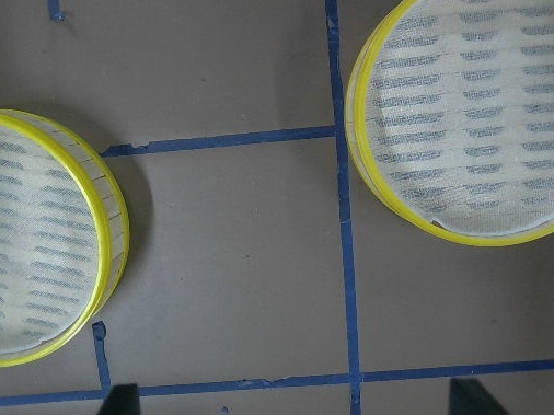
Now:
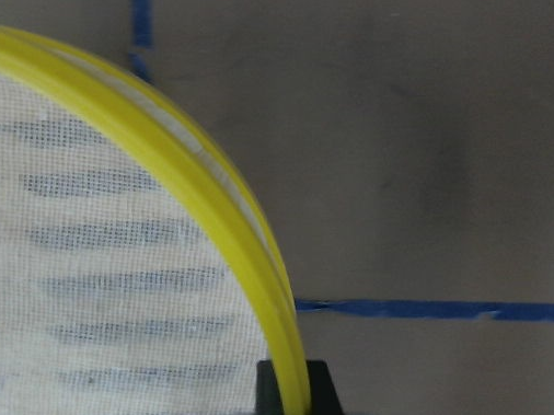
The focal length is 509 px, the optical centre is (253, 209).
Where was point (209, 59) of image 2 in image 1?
out of view
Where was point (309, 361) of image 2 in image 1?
on the gripper
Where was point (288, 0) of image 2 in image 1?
out of view
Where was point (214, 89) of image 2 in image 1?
out of view
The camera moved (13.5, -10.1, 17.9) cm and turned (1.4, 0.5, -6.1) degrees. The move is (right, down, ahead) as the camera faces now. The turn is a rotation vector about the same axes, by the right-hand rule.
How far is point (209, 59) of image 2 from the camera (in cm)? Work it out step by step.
In image 1: out of view, so can't triangulate
Depth ≈ 25.8 cm
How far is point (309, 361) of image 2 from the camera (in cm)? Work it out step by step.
In image 1: it moves with the camera, so can't triangulate
Depth ≈ 15.8 cm
